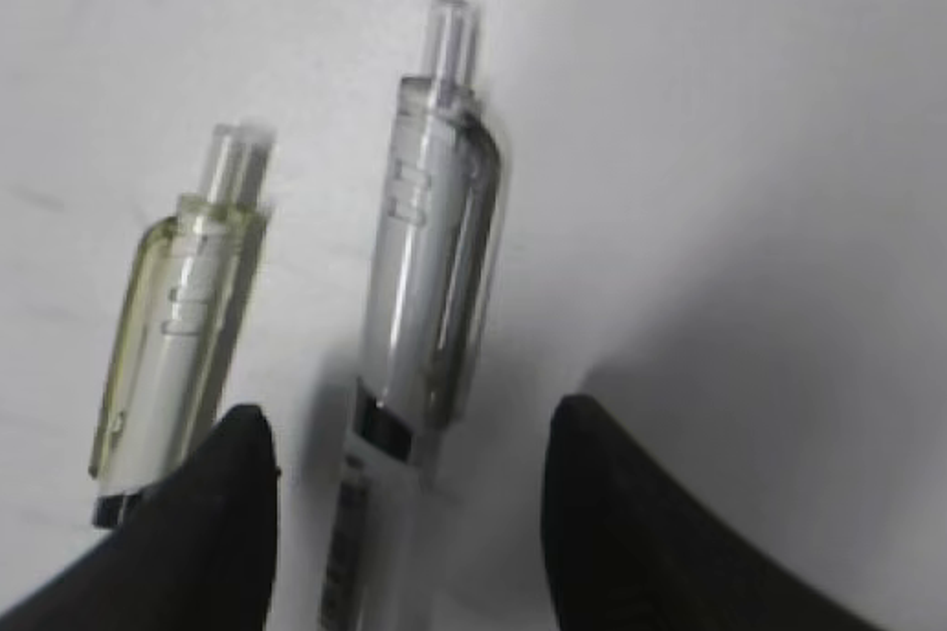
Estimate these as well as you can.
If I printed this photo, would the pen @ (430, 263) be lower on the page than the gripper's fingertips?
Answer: No.
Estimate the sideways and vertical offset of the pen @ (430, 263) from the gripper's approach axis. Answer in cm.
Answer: Aligning the claw with the pen @ (430, 263) in gripper coordinates takes 0.3 cm to the right and 2.8 cm up.
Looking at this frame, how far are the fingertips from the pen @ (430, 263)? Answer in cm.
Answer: The fingertips are 2.9 cm from the pen @ (430, 263).
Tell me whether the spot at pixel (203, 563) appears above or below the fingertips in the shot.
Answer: The spot at pixel (203, 563) appears below the fingertips in the shot.
